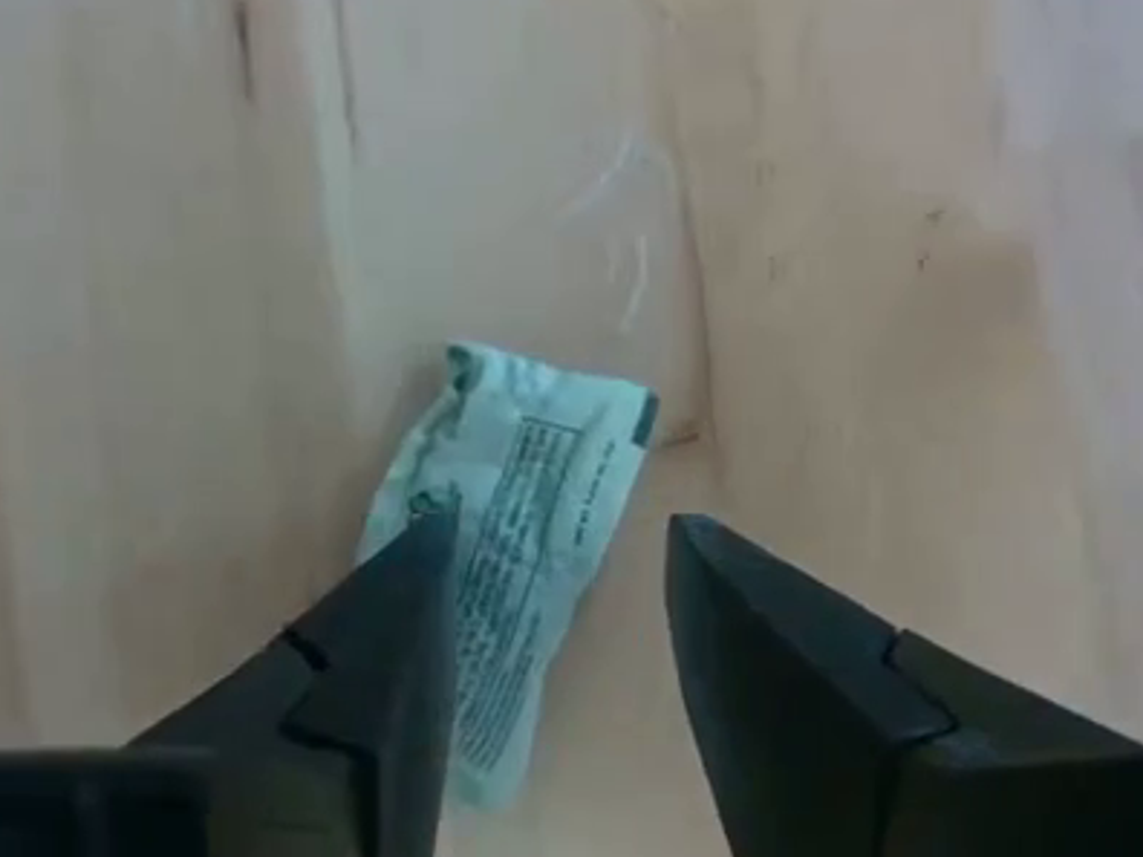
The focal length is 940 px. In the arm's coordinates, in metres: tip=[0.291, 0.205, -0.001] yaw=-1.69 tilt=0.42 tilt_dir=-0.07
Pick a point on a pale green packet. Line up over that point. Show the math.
Pale green packet: pixel (520, 448)
Where the gripper would land: (583, 562)
Error right in the image ≈ -0.008 m
Error up in the image ≈ 0.013 m
Image right, in the arm's axes = (cos(yaw), sin(yaw)) = (cos(-1.69), sin(-1.69)) = (-0.119, -0.993)
Image up, in the arm's axes = (-sin(yaw), cos(yaw)) = (0.993, -0.119)
Move = error right × image right + error up × image up = -0.008 × (-0.119, -0.993) + 0.013 × (0.993, -0.119) = (0.014, 0.006) m
Goal = tip + move = (0.291, 0.205) + (0.014, 0.006) = (0.305, 0.211) m
Length of the move = √(0.014² + 0.006²) = 0.015 m
Lined up before moving (within 0.02 m)? 0.015 < 0.02, so yes
